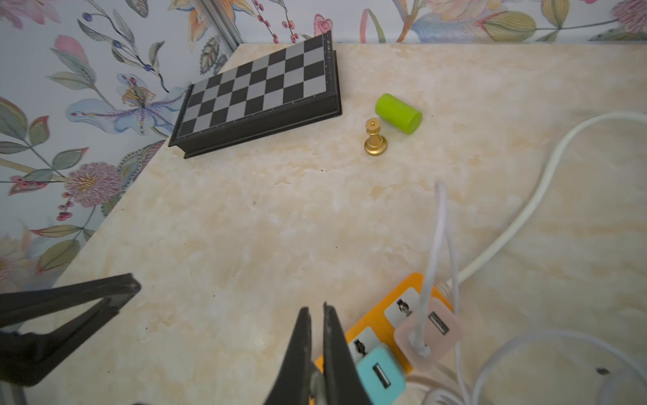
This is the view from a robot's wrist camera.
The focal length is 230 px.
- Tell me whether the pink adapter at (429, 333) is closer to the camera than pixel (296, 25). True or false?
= true
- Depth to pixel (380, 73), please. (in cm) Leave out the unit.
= 36.8
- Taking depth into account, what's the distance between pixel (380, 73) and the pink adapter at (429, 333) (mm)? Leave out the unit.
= 348
